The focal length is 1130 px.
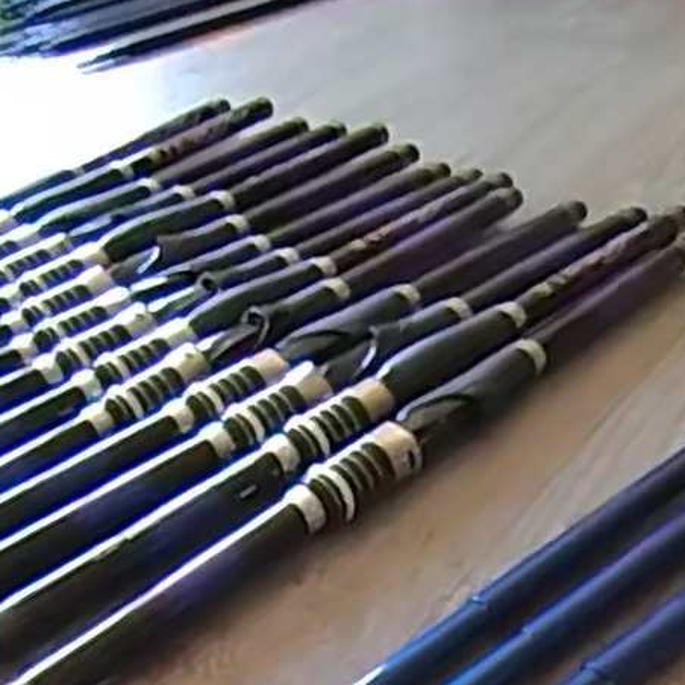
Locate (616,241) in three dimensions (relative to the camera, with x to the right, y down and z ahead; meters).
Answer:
(0.167, -0.062, 0.718)

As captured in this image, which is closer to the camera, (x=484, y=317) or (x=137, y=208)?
(x=484, y=317)

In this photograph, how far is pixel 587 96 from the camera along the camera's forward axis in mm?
1036

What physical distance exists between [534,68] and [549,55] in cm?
5.2

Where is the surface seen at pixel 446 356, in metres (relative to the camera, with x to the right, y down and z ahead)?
(0.054, 0.008, 0.607)

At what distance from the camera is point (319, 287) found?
67.0cm

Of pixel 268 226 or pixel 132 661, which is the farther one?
pixel 268 226

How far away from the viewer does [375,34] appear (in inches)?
47.24

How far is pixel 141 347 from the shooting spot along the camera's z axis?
0.613 metres

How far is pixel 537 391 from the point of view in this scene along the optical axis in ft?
2.034

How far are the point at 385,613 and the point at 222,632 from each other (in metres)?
0.070

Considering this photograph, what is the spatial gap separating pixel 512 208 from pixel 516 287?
117mm

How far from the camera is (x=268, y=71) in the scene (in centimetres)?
108.6

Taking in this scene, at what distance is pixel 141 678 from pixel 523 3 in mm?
1056

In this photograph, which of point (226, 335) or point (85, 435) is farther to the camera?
point (226, 335)

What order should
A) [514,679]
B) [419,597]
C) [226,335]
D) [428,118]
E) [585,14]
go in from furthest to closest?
[585,14]
[428,118]
[226,335]
[419,597]
[514,679]

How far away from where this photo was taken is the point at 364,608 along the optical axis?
0.481m

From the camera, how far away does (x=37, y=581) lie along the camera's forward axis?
1.526ft

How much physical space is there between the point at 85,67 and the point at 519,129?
0.467 metres

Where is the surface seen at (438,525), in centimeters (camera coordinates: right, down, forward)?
(4.4, 8.5, 52.6)

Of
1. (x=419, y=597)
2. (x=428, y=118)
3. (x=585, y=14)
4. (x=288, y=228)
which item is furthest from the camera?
(x=585, y=14)

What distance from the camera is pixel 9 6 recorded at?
1.279 metres

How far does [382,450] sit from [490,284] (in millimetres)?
184
